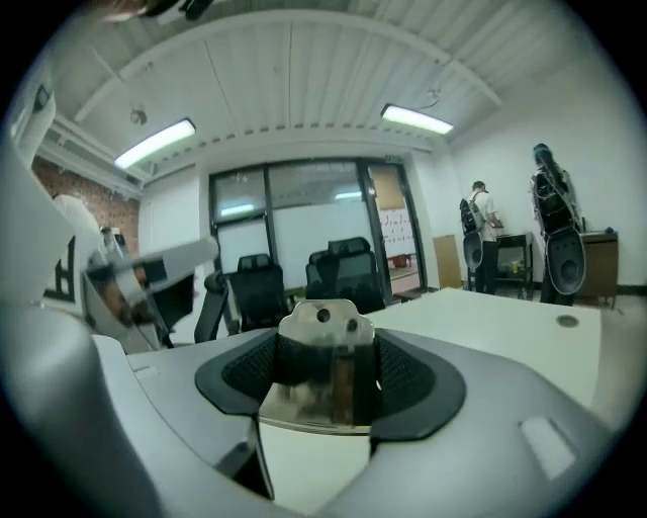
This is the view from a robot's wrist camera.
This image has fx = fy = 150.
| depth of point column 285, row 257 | 2.25 metres |
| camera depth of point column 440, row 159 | 2.24 metres |
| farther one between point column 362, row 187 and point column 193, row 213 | Point column 362, row 187 |
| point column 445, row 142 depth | 2.05 metres |
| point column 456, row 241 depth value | 2.36 metres |
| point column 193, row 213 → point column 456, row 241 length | 4.44 metres |
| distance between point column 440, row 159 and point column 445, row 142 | 0.37 metres |
